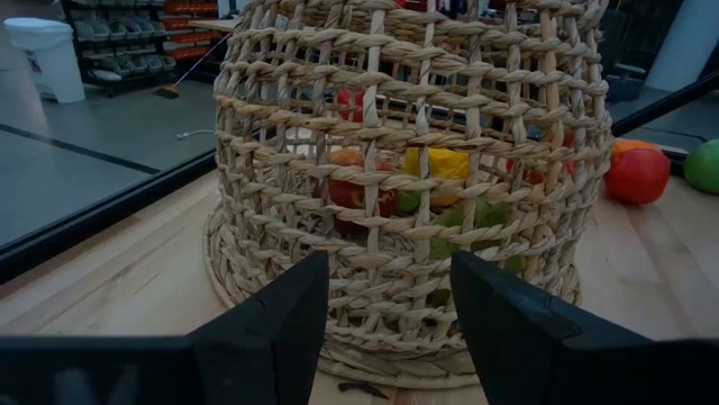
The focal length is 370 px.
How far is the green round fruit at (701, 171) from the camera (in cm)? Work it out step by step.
Physical size ≈ 7.0 cm
Opposite edges: (701, 145), (701, 189)
Size in the image = 189 − 145 = 44 px
Depth = focal length × physical size / size in the image = 370 × 7.0 / 44 = 58.9 cm
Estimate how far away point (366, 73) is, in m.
0.188
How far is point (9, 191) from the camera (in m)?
1.921
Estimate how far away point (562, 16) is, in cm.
20.6
